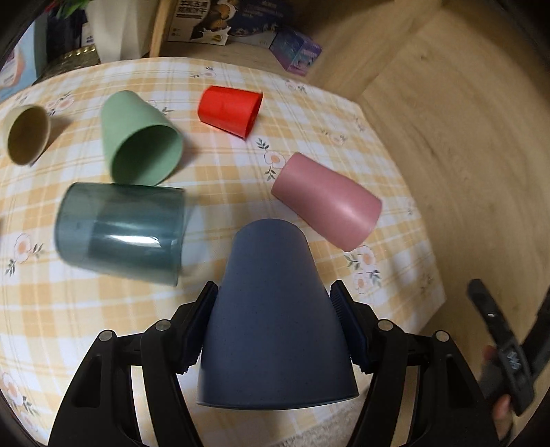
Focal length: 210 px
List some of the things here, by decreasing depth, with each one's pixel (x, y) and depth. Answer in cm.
1. red cup: [234, 111], 20.6 cm
2. red cup: [343, 212], 19.1 cm
3. light green cup: [141, 146], 17.3 cm
4. transparent teal cup: [135, 232], 10.1 cm

